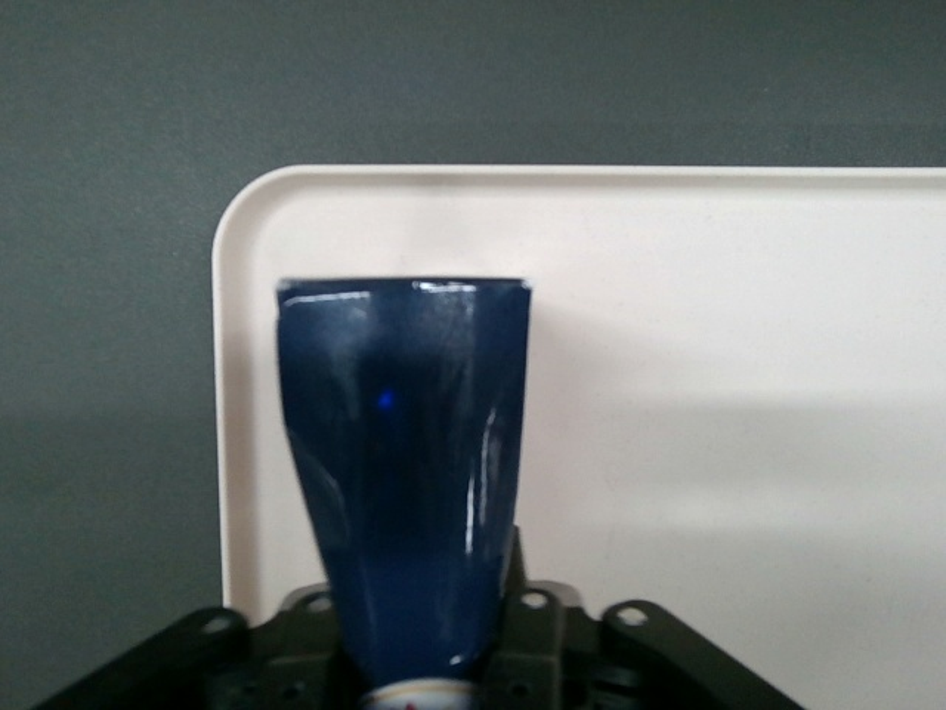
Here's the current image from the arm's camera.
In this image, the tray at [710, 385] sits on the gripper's right.
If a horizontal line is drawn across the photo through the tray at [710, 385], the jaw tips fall below it.
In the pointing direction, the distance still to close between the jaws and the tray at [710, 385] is 0.06 meters.
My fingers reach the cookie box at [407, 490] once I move 0.00 meters to the left, 0.04 meters up and 0.05 meters back.
